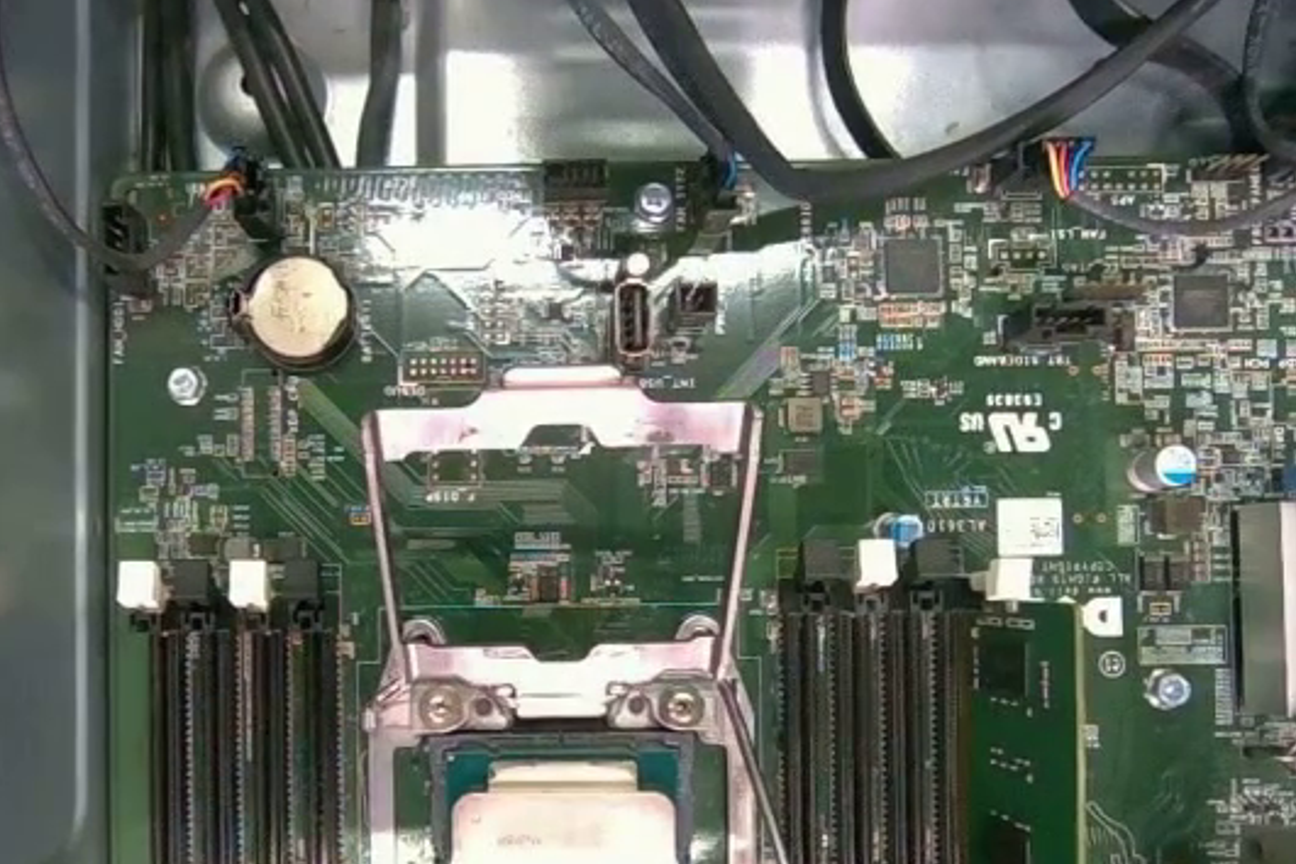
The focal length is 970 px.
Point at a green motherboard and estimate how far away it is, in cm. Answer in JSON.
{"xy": [987, 652], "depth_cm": 17.8}
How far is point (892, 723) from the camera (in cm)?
18.9
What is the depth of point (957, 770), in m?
0.186
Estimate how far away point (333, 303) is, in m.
0.189
